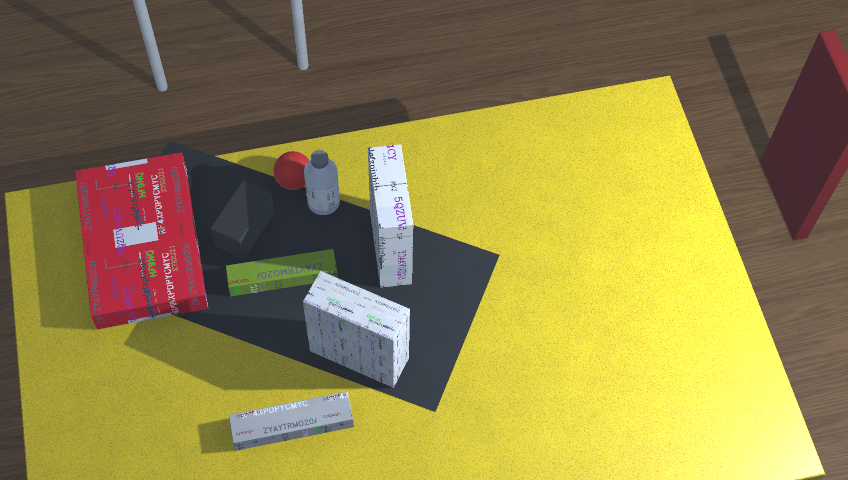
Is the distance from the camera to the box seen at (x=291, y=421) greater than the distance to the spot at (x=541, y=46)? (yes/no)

No

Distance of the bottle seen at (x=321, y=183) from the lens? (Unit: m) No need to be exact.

2.2 m

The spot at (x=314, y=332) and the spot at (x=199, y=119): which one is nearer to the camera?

The spot at (x=314, y=332)

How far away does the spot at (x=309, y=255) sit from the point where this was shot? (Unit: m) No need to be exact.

2.2 m

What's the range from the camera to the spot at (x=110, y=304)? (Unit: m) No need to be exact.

2.1 m

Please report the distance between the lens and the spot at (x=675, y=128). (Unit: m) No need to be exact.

2.4 m

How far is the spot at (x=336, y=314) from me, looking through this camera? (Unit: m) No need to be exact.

2.0 m

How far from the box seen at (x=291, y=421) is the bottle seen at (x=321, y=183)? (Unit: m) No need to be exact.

0.4 m

